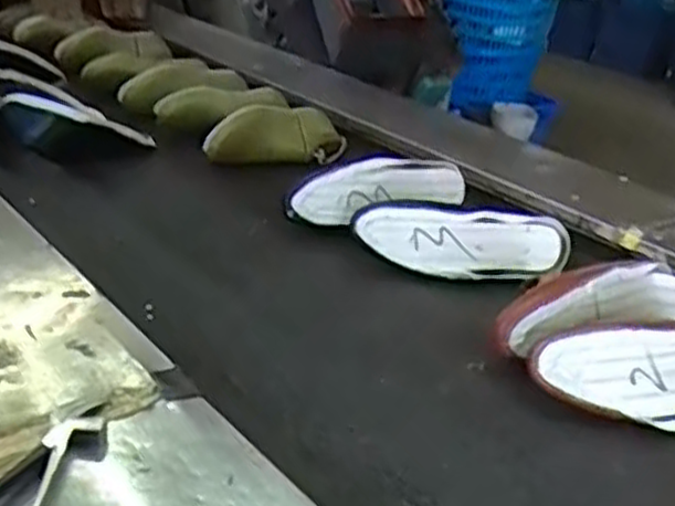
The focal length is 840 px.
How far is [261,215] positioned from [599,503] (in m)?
0.62

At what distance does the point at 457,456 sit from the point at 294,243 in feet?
1.47

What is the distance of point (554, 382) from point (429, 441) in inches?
5.64

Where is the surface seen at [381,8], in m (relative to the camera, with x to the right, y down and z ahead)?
(0.109, -0.606, 2.095)

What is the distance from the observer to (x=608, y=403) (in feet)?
2.60

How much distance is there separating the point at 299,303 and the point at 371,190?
209 millimetres

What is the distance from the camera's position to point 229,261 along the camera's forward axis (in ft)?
3.50

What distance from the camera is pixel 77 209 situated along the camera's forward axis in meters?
1.05

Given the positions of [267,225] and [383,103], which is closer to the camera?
[267,225]

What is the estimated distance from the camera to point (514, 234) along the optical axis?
1052mm

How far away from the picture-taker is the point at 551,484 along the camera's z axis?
0.70 m

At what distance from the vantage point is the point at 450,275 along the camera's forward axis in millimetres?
1052

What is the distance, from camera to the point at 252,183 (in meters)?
1.23

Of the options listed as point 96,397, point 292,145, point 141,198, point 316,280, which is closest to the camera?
point 96,397

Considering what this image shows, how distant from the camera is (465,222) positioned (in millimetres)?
1051

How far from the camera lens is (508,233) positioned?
105.1cm

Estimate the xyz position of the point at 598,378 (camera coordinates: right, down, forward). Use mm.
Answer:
(243, 117, 793)

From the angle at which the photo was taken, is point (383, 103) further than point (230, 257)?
Yes

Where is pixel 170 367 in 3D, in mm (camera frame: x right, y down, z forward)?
(-146, 100, 736)

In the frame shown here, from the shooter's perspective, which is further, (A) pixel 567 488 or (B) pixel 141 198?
(B) pixel 141 198

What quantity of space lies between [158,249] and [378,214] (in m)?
0.28

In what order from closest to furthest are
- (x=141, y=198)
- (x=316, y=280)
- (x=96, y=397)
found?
(x=96, y=397) < (x=316, y=280) < (x=141, y=198)

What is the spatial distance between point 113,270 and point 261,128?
0.37 metres
